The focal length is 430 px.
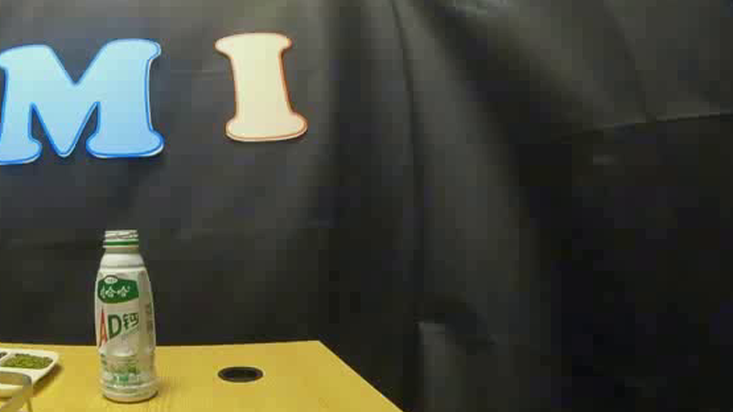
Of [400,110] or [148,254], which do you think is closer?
[148,254]

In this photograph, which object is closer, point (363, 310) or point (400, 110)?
point (363, 310)

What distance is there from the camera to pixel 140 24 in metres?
0.778

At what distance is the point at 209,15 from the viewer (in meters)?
0.854

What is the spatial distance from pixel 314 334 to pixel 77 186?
1.847ft

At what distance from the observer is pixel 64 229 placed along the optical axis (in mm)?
640

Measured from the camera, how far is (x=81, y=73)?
2.296ft

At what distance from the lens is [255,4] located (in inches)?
35.76

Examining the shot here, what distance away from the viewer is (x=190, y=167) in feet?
2.549

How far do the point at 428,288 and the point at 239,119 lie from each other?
0.527 metres

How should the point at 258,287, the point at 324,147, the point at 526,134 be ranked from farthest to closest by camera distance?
the point at 324,147 > the point at 258,287 > the point at 526,134

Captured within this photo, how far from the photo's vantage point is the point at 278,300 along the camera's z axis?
2.586 feet

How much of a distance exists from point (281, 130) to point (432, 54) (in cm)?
38.1

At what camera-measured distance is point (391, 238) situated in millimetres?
880

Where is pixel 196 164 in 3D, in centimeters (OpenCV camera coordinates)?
(-31.9, -9.8, 78.2)

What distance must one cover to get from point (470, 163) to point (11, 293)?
886 millimetres

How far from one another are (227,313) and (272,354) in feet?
0.765

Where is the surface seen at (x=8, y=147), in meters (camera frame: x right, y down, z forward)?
(-0.647, -0.164, 0.606)

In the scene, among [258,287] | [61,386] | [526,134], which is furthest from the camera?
[258,287]

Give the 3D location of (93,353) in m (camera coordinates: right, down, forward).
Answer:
(-0.375, 0.236, 0.483)

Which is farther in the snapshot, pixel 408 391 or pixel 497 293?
pixel 408 391

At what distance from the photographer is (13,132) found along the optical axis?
61.6cm

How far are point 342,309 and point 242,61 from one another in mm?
624
